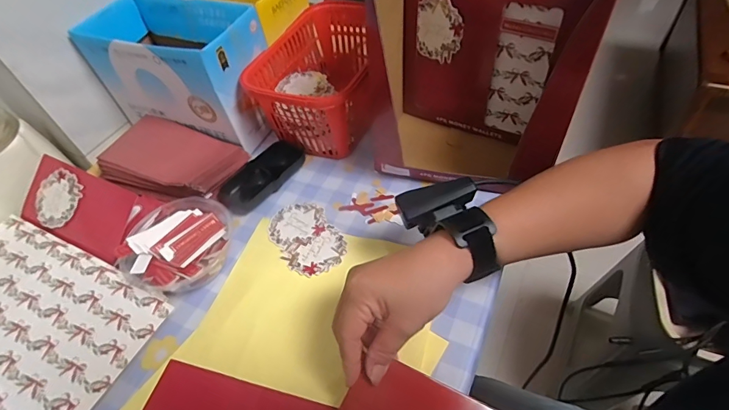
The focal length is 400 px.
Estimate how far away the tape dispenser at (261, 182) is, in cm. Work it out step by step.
Endpoints: (226, 208), (295, 145)
Actual size ~ 11.8 cm
Apparent size = sqrt((295 - 226)**2 + (208 - 145)**2) = 93 px
Distance from the camera = focal length * actual size / apparent size = 400 * 11.8 / 93 = 50.8 cm
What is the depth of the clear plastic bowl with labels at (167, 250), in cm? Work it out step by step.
Endpoints: (119, 248), (228, 247)
Actual size ~ 12.0 cm
Apparent size = sqrt((228 - 119)**2 + (248 - 247)**2) = 109 px
Distance from the camera = focal length * actual size / apparent size = 400 * 12.0 / 109 = 44.0 cm
